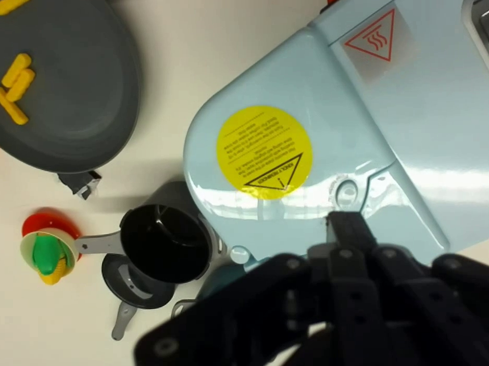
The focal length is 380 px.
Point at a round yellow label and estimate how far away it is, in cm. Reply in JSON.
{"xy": [263, 147], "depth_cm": 24.8}
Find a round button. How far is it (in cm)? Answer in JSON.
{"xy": [346, 191], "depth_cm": 24.9}
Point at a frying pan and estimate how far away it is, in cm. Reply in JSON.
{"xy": [77, 103], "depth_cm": 48.3}
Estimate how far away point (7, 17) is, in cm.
45.3
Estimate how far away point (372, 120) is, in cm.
23.3
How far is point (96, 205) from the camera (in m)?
0.552
